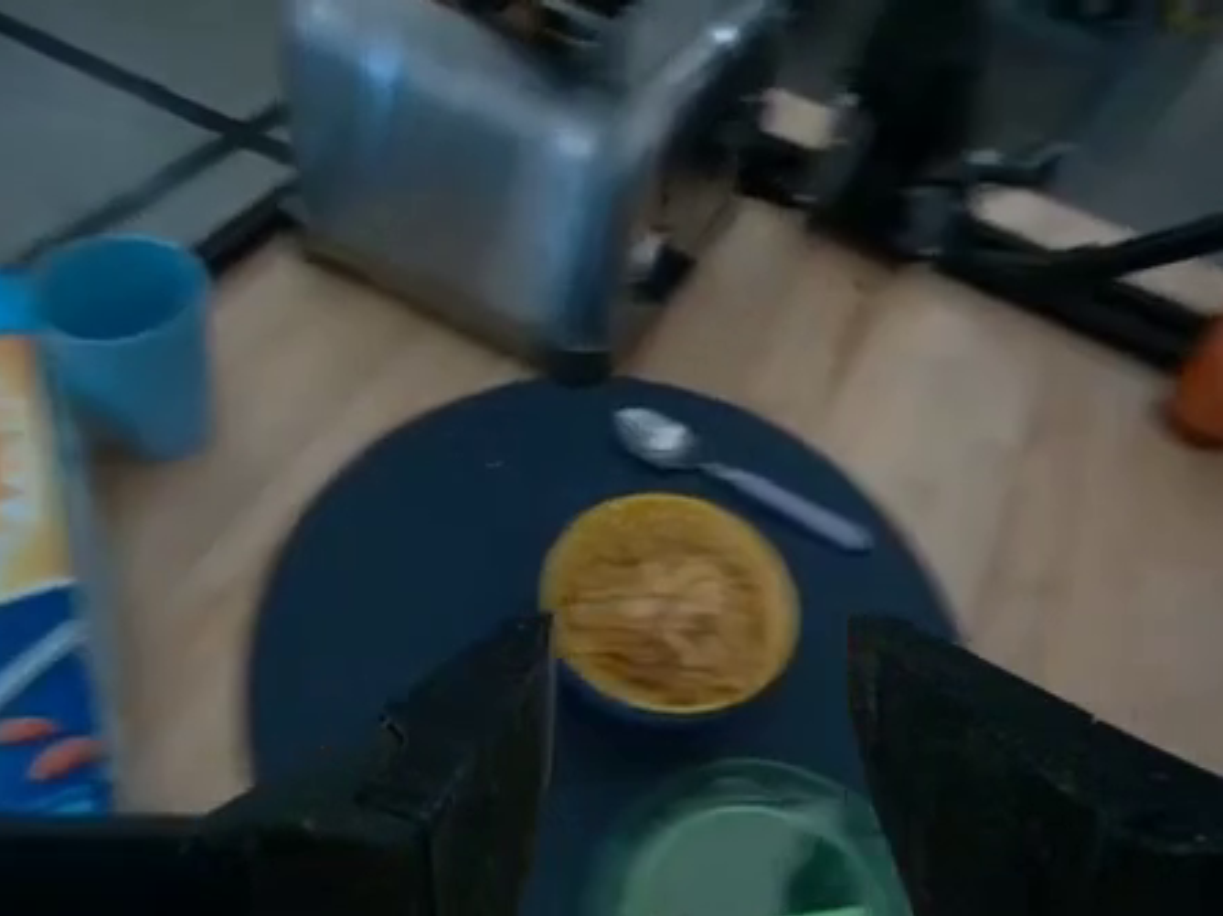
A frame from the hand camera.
Does the small bowl at pixel column 623, row 516 measure less than 0.2 m from side to side?
Answer: yep
Along the viewing direction, how far away is the small bowl at pixel column 623, row 516 in meters?
Answer: 0.460 m
How long is the blue cup at pixel column 119, row 286 from one end to the other in meters?
Answer: 0.106 m
If you measured straight from the small bowl at pixel column 623, row 516 to the spoon at pixel column 662, row 440 with a ruler, what would you get in meters?
Answer: 0.102 m
